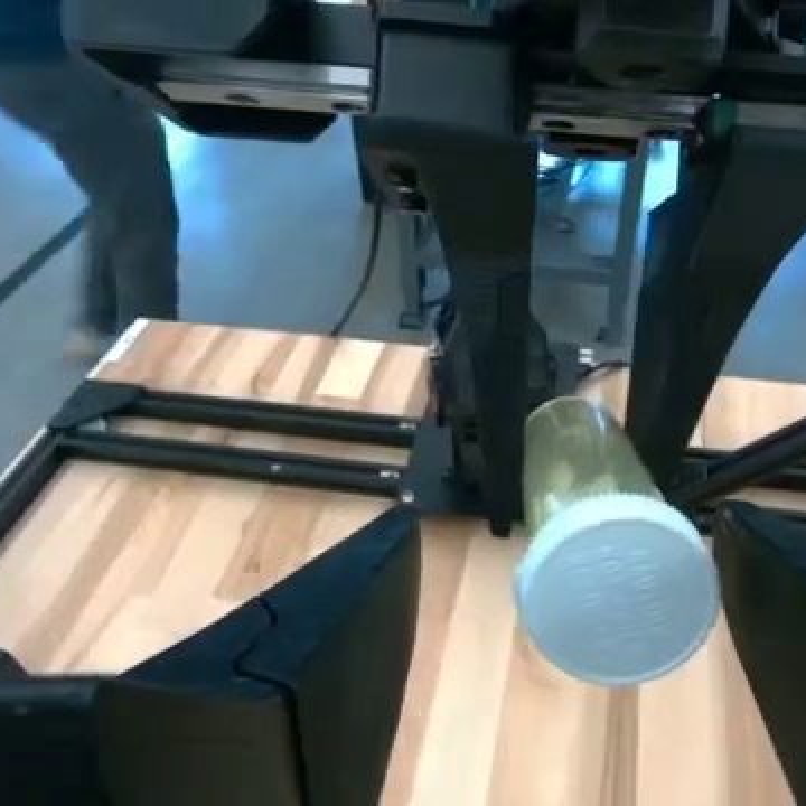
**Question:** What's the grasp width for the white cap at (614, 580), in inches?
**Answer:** 1.1

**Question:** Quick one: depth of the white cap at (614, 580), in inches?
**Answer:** 3.9

